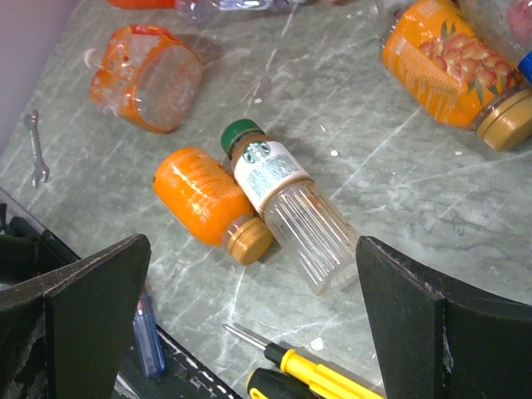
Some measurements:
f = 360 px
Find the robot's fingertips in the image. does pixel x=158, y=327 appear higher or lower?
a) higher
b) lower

b

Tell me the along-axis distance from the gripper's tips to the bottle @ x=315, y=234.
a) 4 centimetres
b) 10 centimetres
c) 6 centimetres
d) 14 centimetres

c

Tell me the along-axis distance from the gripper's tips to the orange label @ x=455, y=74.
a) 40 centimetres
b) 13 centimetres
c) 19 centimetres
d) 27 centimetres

b

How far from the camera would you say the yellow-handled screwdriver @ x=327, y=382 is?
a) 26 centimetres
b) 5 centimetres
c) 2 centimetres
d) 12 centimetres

a

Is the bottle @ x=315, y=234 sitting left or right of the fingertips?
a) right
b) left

a

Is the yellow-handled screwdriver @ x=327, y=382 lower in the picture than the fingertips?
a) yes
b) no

a

